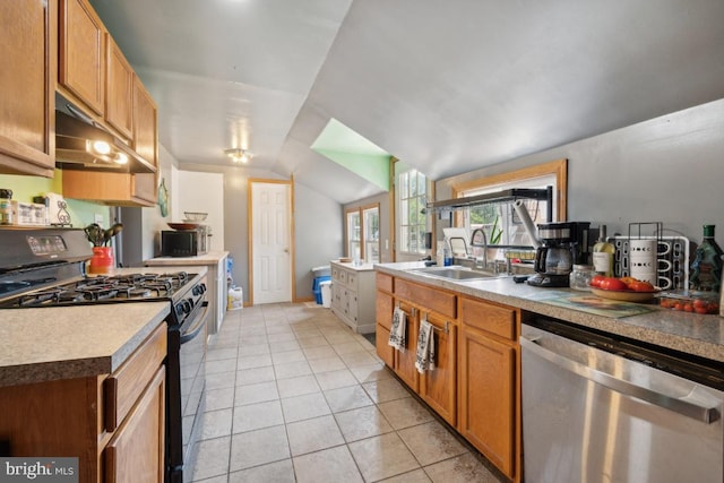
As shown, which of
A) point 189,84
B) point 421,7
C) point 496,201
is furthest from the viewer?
point 189,84

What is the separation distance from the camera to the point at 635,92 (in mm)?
1355

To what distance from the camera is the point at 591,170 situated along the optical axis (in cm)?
166

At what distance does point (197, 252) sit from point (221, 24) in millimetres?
2558

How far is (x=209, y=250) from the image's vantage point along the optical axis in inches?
184

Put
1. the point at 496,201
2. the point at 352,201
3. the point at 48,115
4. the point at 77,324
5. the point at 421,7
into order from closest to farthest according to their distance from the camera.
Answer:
the point at 77,324 < the point at 48,115 < the point at 421,7 < the point at 496,201 < the point at 352,201

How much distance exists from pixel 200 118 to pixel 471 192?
2.62 meters

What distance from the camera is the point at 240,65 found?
209 cm

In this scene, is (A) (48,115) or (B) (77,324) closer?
(B) (77,324)

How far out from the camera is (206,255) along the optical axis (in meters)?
3.82

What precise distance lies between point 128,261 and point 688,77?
3885 millimetres

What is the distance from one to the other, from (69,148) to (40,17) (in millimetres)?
678

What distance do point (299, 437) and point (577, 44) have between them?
93.3 inches

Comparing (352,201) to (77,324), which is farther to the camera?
(352,201)

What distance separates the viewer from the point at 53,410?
0.69 m

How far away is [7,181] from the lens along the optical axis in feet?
4.55

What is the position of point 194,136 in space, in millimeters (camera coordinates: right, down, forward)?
(-1890, -1183, 3506)

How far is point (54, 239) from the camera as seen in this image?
1.66 meters

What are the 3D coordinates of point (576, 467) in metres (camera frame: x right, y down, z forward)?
(0.75, 0.79, 1.08)

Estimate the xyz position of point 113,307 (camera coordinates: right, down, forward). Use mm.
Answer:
(-916, 242, 1150)

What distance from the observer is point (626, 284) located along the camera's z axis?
49.3 inches

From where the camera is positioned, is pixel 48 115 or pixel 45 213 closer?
pixel 48 115

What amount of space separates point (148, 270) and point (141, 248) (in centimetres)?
84
